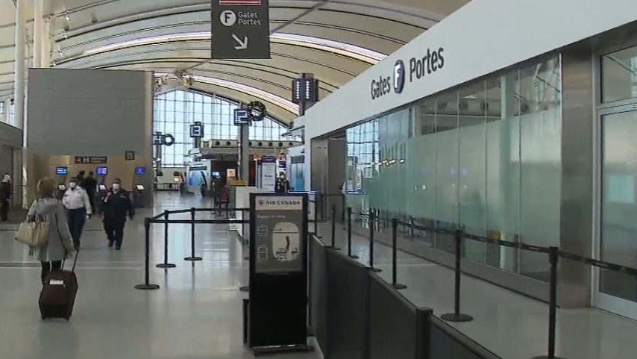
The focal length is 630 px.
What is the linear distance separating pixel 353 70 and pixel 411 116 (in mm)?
41783

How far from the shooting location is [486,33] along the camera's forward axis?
9.51 m

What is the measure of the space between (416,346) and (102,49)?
5120 centimetres

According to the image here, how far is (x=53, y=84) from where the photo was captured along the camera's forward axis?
26.8 meters

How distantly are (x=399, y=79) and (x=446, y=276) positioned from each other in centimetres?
492

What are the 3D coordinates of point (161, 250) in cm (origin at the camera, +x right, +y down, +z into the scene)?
(-328, 148, 1302)

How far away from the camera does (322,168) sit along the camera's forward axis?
23040 millimetres

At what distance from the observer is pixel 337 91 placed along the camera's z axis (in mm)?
19382

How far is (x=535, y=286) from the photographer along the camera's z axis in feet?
26.9

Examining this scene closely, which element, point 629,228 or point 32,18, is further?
point 32,18

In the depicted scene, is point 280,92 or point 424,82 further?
point 280,92

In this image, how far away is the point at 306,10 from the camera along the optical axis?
39251 millimetres

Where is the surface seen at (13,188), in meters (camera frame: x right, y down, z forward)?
(-12.45, 0.36, 25.31)

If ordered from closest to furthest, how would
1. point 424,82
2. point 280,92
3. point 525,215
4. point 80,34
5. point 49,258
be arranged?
point 49,258
point 525,215
point 424,82
point 80,34
point 280,92

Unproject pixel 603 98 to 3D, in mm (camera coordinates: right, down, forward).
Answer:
(3520, -1005, 7914)

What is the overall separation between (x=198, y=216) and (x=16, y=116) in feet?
40.3

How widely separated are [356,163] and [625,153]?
1108cm

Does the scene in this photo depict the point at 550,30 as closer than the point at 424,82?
Yes

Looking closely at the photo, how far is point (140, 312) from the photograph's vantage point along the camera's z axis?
7094 millimetres

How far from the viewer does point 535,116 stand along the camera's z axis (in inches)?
347

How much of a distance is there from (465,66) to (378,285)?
752 cm

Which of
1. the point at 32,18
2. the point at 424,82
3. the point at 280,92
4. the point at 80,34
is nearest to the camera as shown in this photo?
the point at 424,82

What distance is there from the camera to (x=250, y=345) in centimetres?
553
